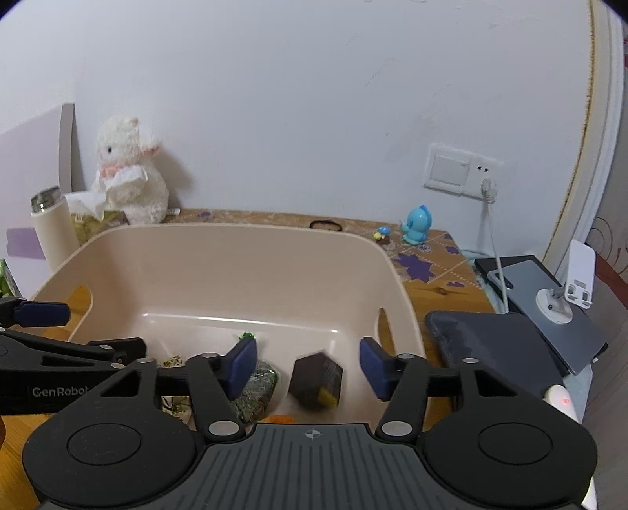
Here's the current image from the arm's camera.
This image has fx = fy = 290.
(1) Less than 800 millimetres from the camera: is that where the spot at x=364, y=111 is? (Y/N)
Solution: Y.
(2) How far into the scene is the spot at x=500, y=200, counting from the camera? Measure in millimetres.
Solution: 521 millimetres.
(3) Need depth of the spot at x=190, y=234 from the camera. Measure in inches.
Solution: 11 inches.
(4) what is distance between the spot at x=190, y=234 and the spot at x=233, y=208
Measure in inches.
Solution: 13 inches.
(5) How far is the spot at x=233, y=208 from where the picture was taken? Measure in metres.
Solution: 0.58 metres.
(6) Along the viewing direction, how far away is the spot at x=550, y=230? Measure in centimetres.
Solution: 54 centimetres.
